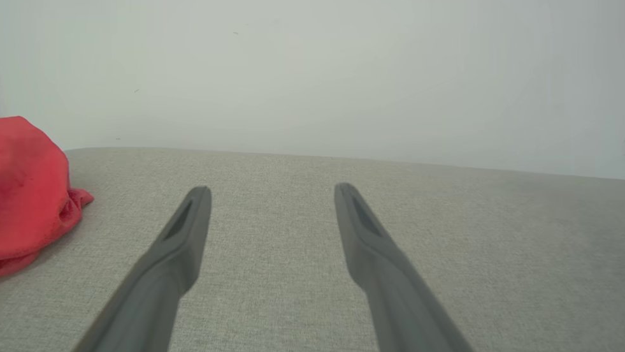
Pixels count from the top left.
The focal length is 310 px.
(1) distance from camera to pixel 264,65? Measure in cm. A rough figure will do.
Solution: 60 centimeters
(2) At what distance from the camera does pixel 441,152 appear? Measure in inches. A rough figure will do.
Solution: 27 inches
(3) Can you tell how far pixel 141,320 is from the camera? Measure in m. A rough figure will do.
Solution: 0.06 meters
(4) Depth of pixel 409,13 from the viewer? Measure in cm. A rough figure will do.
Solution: 56 centimeters
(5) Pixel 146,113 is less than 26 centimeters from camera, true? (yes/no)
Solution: no
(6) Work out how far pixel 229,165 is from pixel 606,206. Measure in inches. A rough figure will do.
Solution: 20 inches
